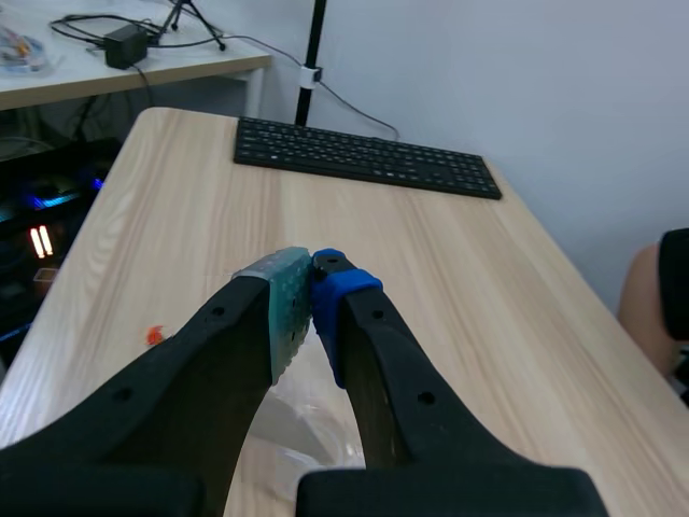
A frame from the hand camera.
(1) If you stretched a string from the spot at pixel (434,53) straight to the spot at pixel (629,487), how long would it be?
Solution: Approx. 68.7 cm.
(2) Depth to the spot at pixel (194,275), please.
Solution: Approx. 40.4 cm.
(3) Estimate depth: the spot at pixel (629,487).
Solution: Approx. 33.5 cm.
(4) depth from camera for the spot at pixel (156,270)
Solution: Approx. 39.6 cm.
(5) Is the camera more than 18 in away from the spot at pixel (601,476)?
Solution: No.
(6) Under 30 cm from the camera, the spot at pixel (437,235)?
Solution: No.
